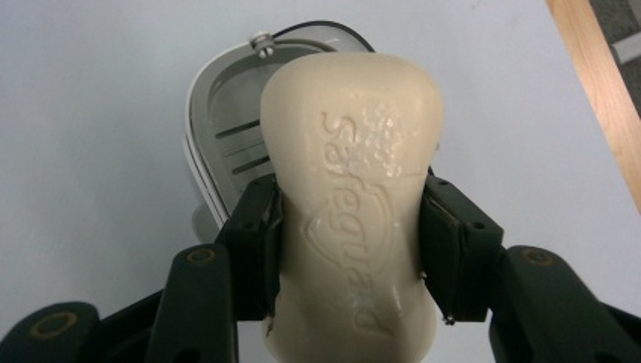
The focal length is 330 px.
Between the soap dish at pixel (x=227, y=142) and the soap bar at pixel (x=351, y=204), the object deeper in the scene is the soap dish.
In this photo, of point (x=584, y=77) and point (x=353, y=173), the more distant one is point (x=584, y=77).
Measured in 3D, the distance from point (x=97, y=207) to the soap dish at pixel (x=227, y=142) is eighty-seven millimetres.
Of point (x=124, y=304) and point (x=573, y=301), the one farther from the camera is point (x=124, y=304).
